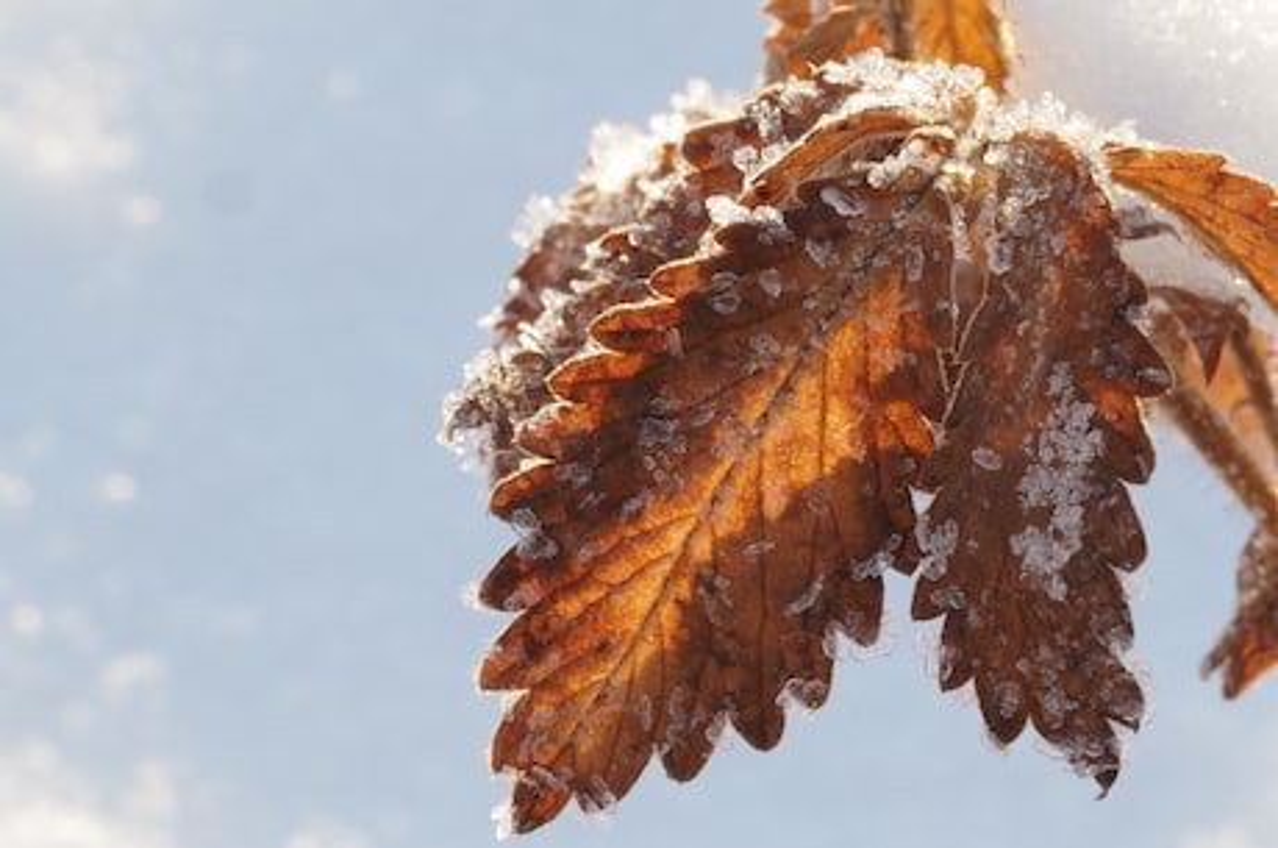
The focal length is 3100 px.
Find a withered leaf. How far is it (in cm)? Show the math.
Position in the image: (715, 493)
Endpoints: (526, 827), (904, 187)
Size in pixels = √((904 − 526)² + (827 − 187)²) = 743 px
Real size ≈ 4.2 cm
Depth = focal length × real size / size in pixels = 3100 × 4.2 / 743 = 17.5 cm
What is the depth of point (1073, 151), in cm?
17.9
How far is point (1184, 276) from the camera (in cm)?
22.2
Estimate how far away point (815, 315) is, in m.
0.175
